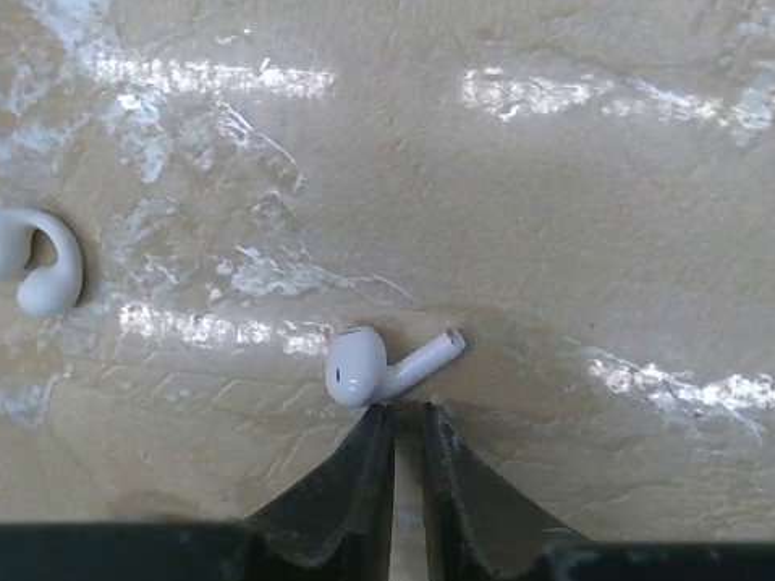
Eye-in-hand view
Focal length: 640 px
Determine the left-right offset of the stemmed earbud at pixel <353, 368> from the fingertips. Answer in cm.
About 1.2 cm left.
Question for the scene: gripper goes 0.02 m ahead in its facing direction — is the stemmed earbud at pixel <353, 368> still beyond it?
No
